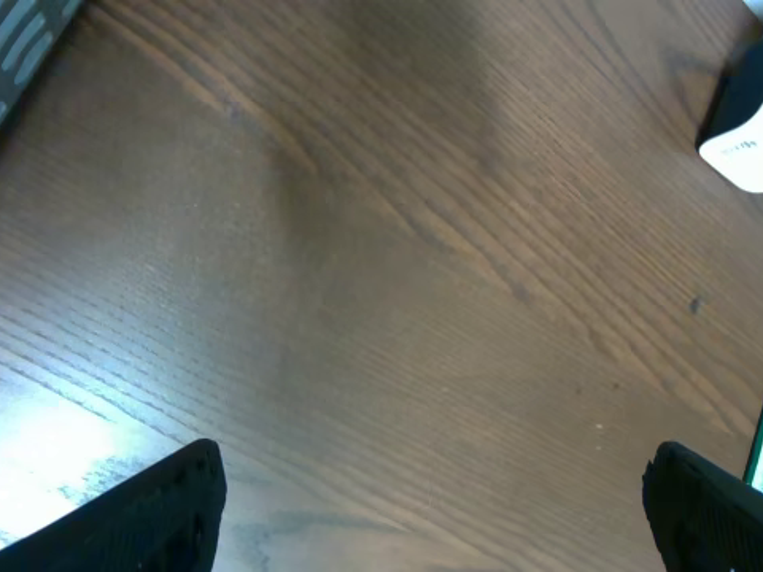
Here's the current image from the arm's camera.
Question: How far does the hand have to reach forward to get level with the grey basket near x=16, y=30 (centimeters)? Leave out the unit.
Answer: 16.2

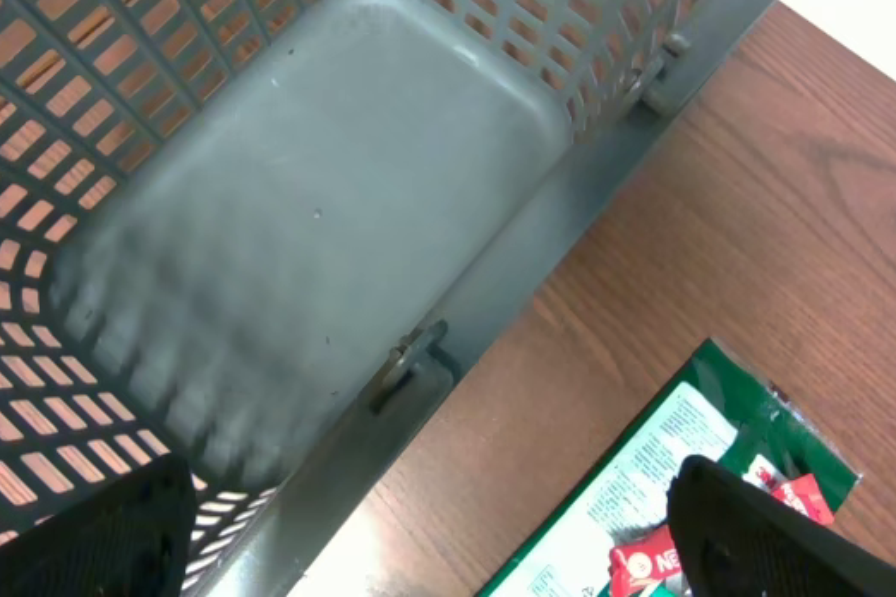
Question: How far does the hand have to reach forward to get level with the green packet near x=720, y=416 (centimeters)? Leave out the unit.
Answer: 24.8

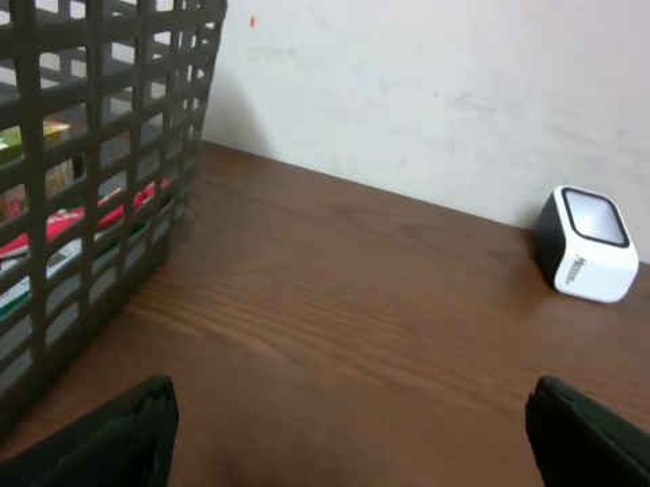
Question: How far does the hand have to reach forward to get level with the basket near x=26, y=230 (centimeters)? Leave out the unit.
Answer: 9.0

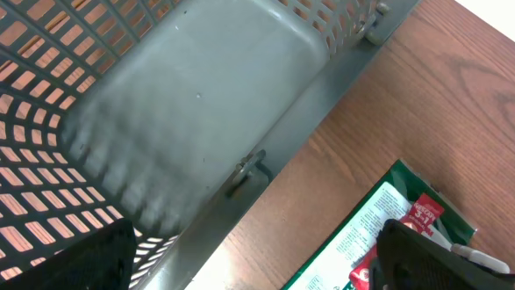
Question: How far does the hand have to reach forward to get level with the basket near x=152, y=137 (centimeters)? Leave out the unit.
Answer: 28.7

